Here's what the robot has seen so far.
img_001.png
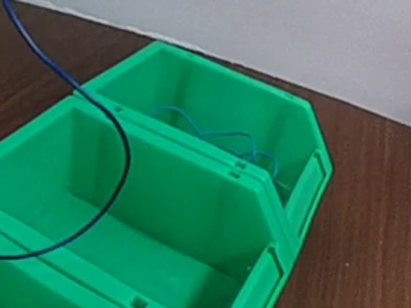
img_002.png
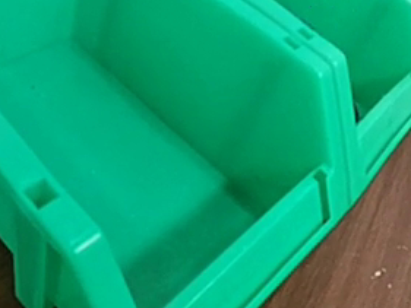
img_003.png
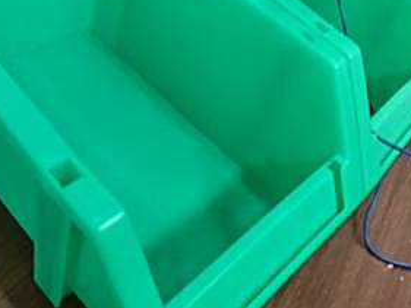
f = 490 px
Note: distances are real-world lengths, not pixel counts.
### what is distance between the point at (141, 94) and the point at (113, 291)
In the real scene, the point at (141, 94) and the point at (113, 291) are separated by 0.145m, point to point.

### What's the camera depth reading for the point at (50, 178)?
From the viewpoint of this photo, the point at (50, 178) is 0.112m away.

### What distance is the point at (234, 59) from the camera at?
Along the camera's viewing axis, the point at (234, 59) is 0.206m out.

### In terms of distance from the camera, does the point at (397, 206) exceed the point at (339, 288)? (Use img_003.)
yes

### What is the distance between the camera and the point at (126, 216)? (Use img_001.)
Measured from the camera, the point at (126, 216) is 0.345m away.

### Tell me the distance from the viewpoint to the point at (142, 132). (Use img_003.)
Measured from the camera, the point at (142, 132) is 0.231m away.

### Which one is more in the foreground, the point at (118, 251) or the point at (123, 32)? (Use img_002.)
Between the point at (118, 251) and the point at (123, 32), the lens is nearest to the point at (118, 251).

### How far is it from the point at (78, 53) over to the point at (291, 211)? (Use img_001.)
The distance of the point at (78, 53) from the point at (291, 211) is about 0.326m.

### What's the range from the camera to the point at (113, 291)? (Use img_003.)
From the lens, the point at (113, 291) is about 0.116m away.

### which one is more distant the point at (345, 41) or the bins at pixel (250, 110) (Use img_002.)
Measured from the camera, the farther of the point at (345, 41) and the bins at pixel (250, 110) is the point at (345, 41).

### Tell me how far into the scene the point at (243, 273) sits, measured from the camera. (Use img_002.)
The distance between the lens and the point at (243, 273) is 0.158m.

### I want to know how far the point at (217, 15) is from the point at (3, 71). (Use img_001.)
The direct distance between the point at (217, 15) and the point at (3, 71) works out to 0.284m.

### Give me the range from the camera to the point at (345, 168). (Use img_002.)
From where the picture was taken, the point at (345, 168) is about 0.195m away.

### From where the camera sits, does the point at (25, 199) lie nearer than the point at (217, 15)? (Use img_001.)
yes

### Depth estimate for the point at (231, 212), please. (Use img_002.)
In camera coordinates, the point at (231, 212) has a depth of 0.219m.

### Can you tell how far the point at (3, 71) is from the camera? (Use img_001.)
The picture puts the point at (3, 71) at a depth of 0.474m.

